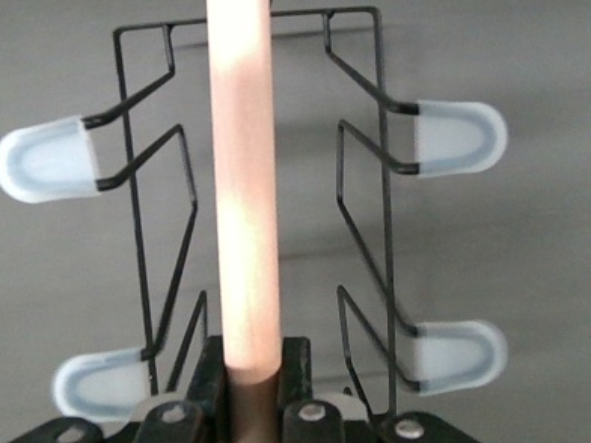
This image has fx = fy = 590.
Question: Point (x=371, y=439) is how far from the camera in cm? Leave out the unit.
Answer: 12.1

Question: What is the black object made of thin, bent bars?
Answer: A wire rack

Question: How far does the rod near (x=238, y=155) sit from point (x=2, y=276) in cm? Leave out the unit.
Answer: 32.3

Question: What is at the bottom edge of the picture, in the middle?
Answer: It is the black gripper, with visible screws.

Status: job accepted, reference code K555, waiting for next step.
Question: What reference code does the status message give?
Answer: The reference code is K555.

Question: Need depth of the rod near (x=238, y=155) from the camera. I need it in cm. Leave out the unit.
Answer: 12.5

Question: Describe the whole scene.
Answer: A black wire rack with four pale, translucent tips on its prongs is seen against a plain grey surface. In front of it, a black gripper holds a light pinkish-tan rod that runs up to the top of the picture.

